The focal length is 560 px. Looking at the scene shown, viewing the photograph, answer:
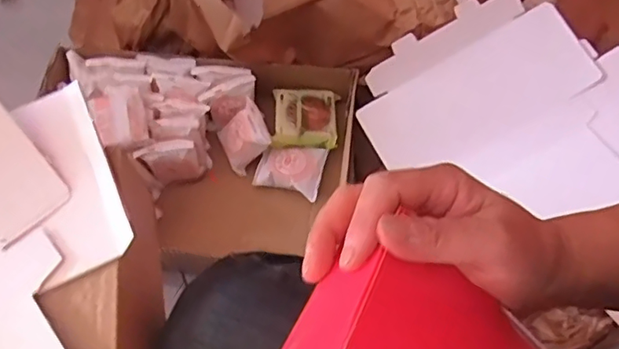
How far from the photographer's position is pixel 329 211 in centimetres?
27.9

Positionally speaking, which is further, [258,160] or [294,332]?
[258,160]

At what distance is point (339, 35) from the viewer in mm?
815

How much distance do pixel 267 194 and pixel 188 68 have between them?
0.219 m

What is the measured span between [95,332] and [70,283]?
0.036 metres

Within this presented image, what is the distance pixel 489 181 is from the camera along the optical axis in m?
0.725

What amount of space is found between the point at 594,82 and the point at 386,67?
272 mm

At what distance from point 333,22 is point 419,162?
0.239 meters

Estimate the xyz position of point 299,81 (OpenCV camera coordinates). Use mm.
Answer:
(-15, -142, 854)

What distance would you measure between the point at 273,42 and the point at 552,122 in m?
0.398

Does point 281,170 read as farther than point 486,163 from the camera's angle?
Yes

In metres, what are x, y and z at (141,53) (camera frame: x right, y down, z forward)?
(-0.251, -0.181, 0.836)

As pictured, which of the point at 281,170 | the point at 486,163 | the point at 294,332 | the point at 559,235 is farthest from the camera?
the point at 281,170

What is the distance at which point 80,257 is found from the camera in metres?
0.354

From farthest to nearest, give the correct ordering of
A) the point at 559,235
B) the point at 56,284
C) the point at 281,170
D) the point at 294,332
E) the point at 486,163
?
the point at 281,170, the point at 486,163, the point at 56,284, the point at 559,235, the point at 294,332

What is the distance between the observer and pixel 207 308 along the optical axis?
358 mm

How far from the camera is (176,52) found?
2.870 ft

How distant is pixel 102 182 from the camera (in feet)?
1.221

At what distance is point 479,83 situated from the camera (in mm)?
754

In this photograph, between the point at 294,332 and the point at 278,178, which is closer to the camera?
the point at 294,332

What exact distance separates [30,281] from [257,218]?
18.62 inches

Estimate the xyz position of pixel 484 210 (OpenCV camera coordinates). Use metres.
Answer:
(0.084, 0.017, 0.271)

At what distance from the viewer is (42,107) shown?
39.9cm
